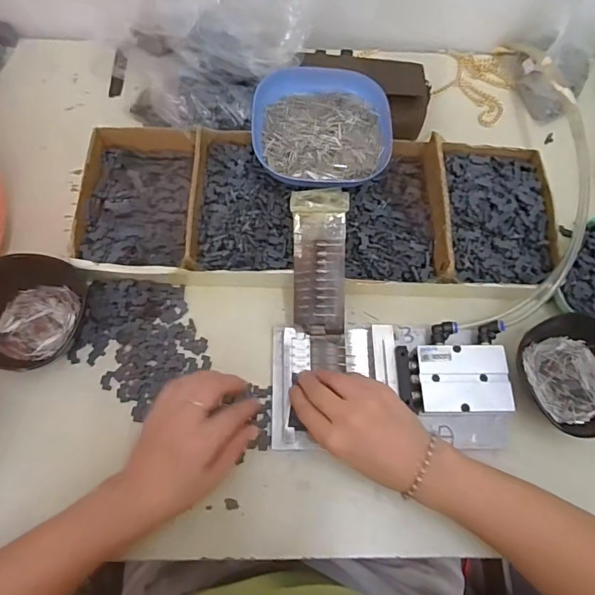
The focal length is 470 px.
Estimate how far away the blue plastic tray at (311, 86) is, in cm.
50.3
